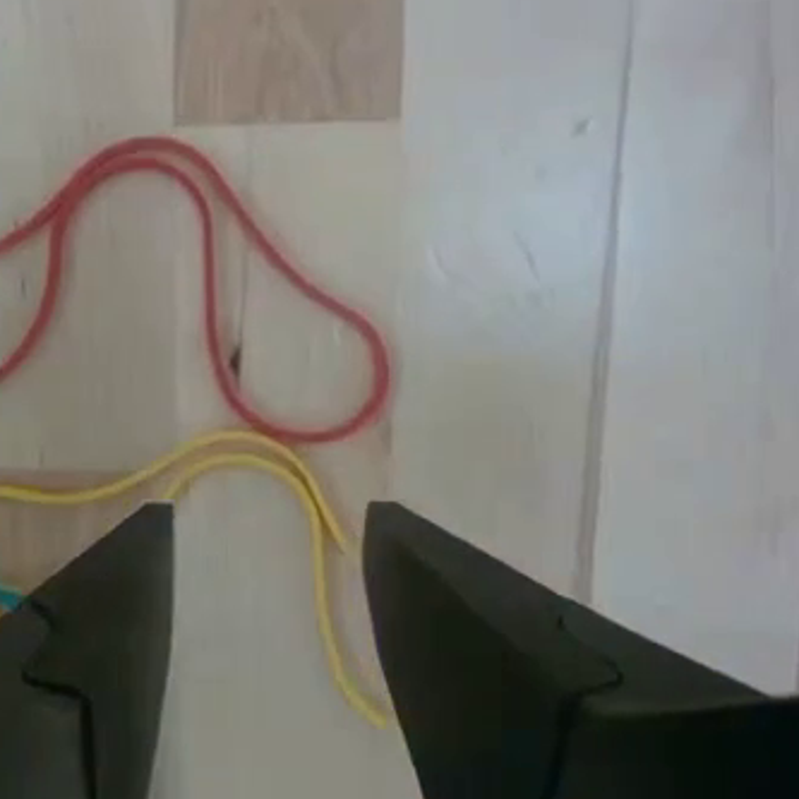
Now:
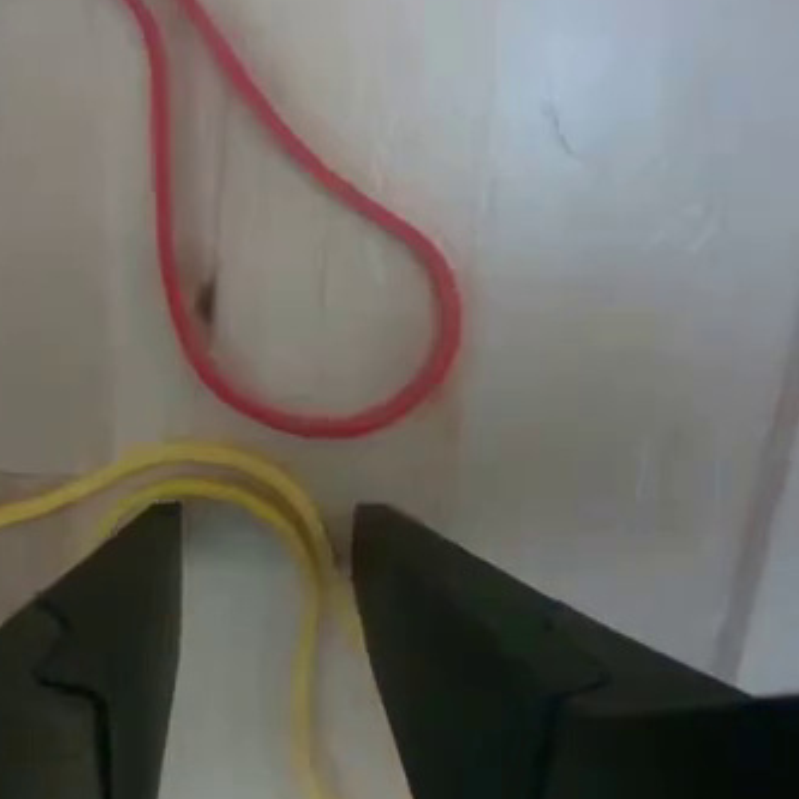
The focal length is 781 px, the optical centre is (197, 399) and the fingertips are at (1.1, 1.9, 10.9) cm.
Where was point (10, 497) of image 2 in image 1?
[108, 481]
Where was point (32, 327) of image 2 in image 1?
[127, 377]
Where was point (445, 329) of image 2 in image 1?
[381, 377]
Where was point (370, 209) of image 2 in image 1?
[334, 307]
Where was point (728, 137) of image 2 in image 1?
[533, 261]
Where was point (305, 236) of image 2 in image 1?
[296, 323]
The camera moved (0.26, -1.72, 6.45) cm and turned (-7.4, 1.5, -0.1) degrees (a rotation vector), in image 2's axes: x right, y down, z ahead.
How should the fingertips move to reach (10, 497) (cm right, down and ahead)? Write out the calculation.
In image 1: (108, 481)
Lens distortion: small
Corrected for the turn = (108, 481) rotated by (7.4, -1.5, 0.1) degrees = (88, 380)
Parallax in y = 380 - 497 = -117 px
Pixels from centre = 380 - 399 = -19 px
Depth = (focal length * move down - pixels from centre * move ahead) / parallax = (781 * (-1.72) - (-19) * 6.45) / (-117) = (-1343.32 - (-122.55)) / (-117) = -1220.77 / (-117) = 10.4 cm
Right of the camera = (x - centre x) * depth / focal length = (10 - 197) * 10.4 / 781 = -2.5 cm
Down from the camera = (y - centre y) * depth / focal length = (497 - 399) * 10.4 / 781 = 1.3 cm
Offset = (right, down, depth) - fingertips = (-2.5, 1.3, 10.4) - (1.1, 1.9, 10.9) = (-3.6, -0.6, -0.5) cm
If I closed now, would that point be between the fingertips? maybe
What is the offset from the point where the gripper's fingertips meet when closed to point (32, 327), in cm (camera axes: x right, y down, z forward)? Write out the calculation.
In image 1: (127, 377)
Lens distortion: small
Corrected for the turn = (127, 377) rotated by (7.4, -1.5, 0.1) degrees = (105, 275)
Parallax in x = 105 - 32 = 73 px
Pixels from centre = 105 - 197 = -92 px
Depth = (focal length * move right - pixels from centre * move ahead) / parallax = (781 * 0.26 - (-92) * 6.45) / 73 = (203.06 - (-593.4)) / 73 = 796.46 / 73 = 10.9 cm
Right of the camera = (x - centre x) * depth / focal length = (32 - 197) * 10.9 / 781 = -2.3 cm
Down from the camera = (y - centre y) * depth / focal length = (327 - 399) * 10.9 / 781 = -1.0 cm
Offset = (right, down, depth) - fingertips = (-2.3, -1.0, 10.9) - (1.1, 1.9, 10.9) = (-3.4, -2.9, 0.0) cm
If I closed now, would that point be between the fingertips? no
